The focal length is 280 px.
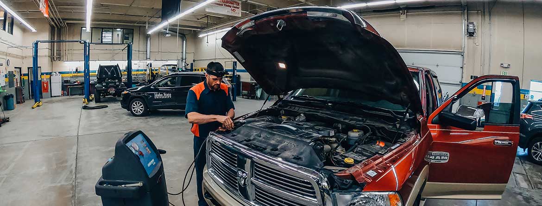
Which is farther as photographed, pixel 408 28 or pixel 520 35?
pixel 408 28

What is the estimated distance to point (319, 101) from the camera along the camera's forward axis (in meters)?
2.82

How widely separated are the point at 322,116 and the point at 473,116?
1150 millimetres

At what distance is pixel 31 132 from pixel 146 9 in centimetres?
946

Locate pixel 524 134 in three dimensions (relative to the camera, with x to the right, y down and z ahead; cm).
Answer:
(420, 51, 469)

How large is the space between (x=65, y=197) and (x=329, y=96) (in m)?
3.08

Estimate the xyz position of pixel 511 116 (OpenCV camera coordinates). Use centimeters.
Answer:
(213, 12, 251)

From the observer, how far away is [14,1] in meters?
11.2

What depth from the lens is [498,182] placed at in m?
2.45

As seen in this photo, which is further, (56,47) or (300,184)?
(56,47)

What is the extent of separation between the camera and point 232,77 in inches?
564

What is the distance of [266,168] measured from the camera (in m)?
1.65

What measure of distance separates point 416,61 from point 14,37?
55.5 feet

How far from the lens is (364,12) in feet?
35.3

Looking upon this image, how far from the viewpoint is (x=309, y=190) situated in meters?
1.48

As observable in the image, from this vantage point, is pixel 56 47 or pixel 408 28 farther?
pixel 56 47

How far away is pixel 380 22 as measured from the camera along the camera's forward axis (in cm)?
1057

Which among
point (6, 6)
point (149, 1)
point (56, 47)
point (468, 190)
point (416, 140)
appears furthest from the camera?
point (56, 47)

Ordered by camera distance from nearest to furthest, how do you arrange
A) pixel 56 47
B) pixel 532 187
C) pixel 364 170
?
pixel 364 170 → pixel 532 187 → pixel 56 47

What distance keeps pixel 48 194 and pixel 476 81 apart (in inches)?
180

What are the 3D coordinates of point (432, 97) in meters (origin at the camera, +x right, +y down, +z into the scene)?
(1.67, -0.06, 2.92)

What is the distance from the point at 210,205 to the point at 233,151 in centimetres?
56

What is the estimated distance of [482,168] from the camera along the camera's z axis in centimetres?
243
